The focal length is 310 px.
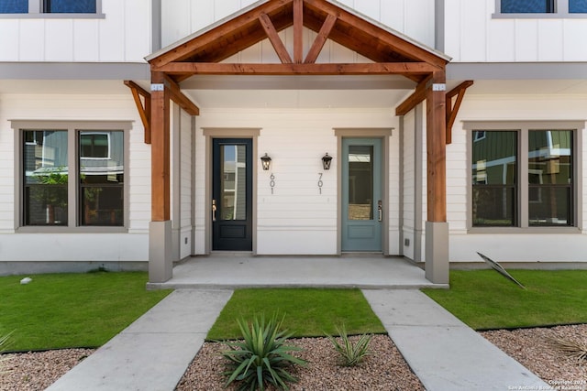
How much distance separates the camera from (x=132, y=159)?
5.52 metres

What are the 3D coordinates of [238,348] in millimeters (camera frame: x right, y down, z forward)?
(-467, 1311, 2617)

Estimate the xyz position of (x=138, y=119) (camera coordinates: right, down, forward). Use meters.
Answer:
(-2.79, -1.38, 5.52)

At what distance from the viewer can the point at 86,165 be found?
562cm

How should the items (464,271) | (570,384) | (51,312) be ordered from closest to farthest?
1. (570,384)
2. (51,312)
3. (464,271)

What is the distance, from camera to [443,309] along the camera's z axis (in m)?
3.60

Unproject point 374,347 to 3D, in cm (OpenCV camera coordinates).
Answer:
(72, 136, 273)

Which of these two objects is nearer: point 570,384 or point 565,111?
point 570,384

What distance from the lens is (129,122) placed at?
554cm

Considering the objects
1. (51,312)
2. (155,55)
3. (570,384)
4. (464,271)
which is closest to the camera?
(570,384)

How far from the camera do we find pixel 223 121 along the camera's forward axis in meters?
6.25

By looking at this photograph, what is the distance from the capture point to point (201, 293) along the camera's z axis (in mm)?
4160

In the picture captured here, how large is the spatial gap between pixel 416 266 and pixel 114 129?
5982 millimetres

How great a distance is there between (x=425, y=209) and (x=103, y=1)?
617 cm

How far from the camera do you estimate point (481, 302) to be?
384cm

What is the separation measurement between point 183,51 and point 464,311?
4.89 m

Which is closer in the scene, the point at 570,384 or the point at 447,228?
the point at 570,384

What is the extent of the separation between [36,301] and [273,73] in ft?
14.1

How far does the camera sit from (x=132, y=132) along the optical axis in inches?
218

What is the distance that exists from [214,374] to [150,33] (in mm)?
4802

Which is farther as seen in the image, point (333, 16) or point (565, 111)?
point (565, 111)

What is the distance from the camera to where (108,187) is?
5621mm

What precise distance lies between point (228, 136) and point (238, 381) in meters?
4.90
